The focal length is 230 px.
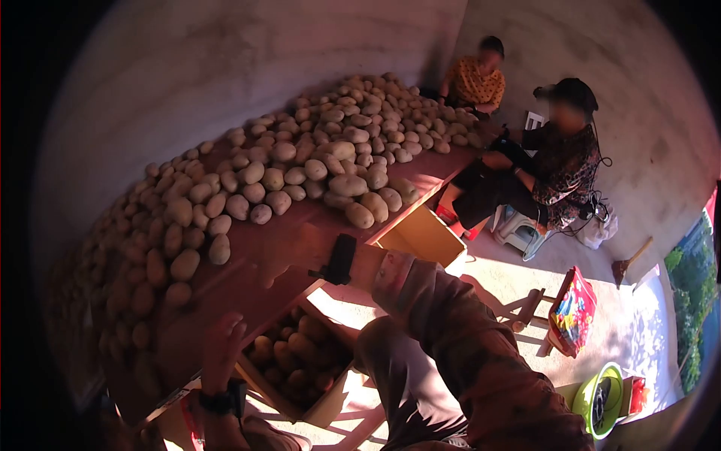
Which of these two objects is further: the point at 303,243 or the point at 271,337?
the point at 271,337

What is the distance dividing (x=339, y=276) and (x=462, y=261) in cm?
66.4

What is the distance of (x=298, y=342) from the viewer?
565 millimetres

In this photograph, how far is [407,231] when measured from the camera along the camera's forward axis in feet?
3.182

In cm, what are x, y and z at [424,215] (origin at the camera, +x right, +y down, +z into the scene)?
(17.1, -6.8, 90.2)

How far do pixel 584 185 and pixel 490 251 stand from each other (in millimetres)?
618

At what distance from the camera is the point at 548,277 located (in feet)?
3.652

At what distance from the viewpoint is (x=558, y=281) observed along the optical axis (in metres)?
1.102

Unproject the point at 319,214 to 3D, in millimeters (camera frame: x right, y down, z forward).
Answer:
(-150, -45, 556)

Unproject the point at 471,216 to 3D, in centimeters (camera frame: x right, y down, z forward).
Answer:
(39.1, -7.0, 94.4)

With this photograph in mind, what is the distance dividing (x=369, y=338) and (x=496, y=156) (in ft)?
2.860

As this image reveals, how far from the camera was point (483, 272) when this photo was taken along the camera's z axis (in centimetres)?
106.4

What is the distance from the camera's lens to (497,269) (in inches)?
42.80

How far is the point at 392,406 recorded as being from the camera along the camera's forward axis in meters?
0.330

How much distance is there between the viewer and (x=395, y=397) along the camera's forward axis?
328 millimetres

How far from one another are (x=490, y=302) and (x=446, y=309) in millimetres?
891

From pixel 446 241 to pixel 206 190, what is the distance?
2.631 ft

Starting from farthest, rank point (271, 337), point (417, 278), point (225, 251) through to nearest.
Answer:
point (271, 337), point (225, 251), point (417, 278)

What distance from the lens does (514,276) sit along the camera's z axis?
1083 millimetres

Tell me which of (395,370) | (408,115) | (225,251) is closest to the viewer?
(395,370)

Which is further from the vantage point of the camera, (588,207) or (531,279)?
(531,279)

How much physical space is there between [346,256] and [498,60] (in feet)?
5.523

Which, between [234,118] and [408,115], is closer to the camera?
[234,118]
